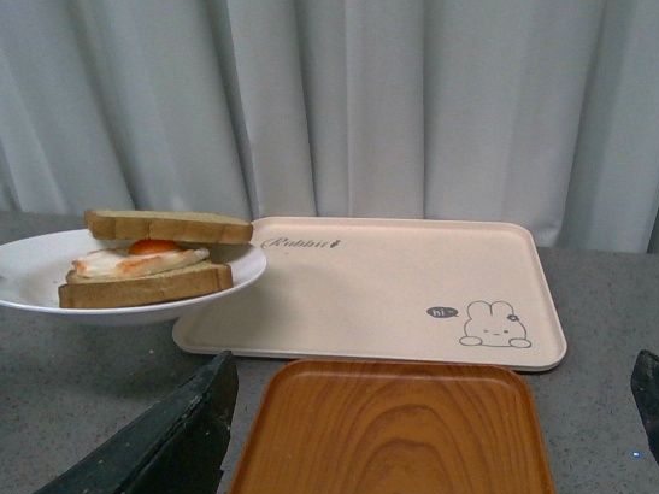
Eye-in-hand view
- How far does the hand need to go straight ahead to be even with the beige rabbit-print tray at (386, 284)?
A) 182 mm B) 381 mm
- B
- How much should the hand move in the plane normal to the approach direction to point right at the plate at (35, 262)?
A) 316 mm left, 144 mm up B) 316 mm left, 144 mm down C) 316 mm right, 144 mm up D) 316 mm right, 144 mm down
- B
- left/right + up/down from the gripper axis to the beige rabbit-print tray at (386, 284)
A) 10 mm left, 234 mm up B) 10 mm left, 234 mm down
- B
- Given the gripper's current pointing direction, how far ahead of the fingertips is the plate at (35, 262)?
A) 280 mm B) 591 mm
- A
